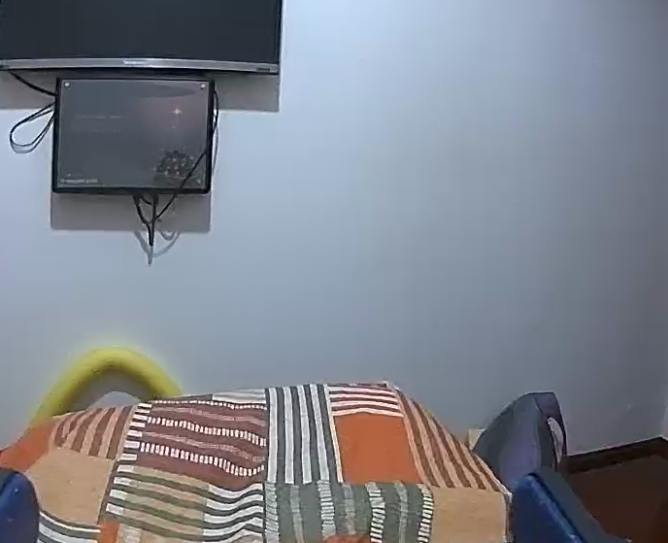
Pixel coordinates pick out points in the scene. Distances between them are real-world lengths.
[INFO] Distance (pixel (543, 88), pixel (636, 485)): 1.5m
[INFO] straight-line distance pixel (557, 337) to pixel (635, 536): 0.7m
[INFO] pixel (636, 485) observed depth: 1.9m
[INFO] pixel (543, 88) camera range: 1.8m
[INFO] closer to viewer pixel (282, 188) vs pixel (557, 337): pixel (282, 188)
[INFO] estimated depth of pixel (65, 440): 0.7m
